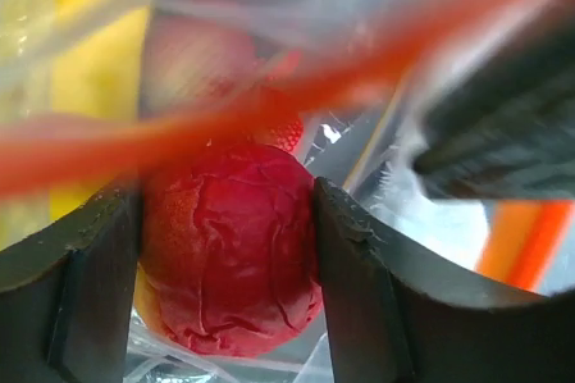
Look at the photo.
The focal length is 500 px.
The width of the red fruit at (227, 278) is 46 mm.
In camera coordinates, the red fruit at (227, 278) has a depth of 126 mm.
